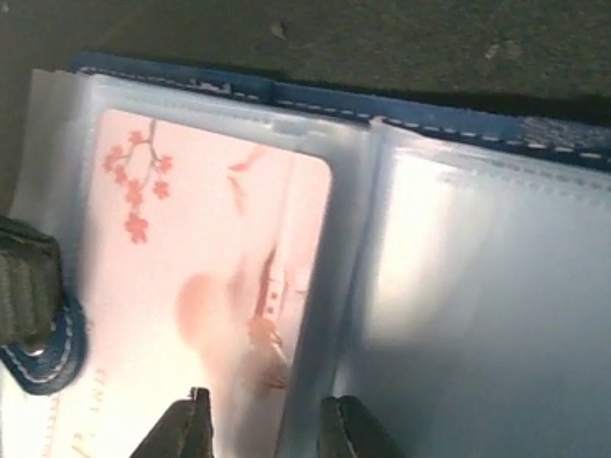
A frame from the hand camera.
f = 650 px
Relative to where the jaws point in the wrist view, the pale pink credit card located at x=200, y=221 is 23 millimeters up.
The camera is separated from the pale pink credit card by 107 millimeters.
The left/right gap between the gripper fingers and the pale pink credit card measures 11 millimeters left.
